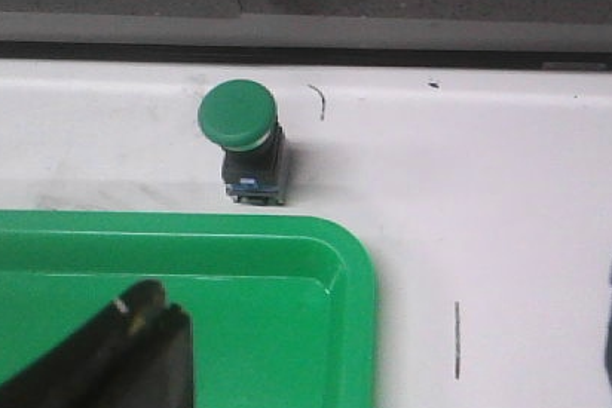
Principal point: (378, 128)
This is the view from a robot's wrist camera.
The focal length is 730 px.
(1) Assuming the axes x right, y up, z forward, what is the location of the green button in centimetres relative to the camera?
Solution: -6.8, 0.8, 35.2
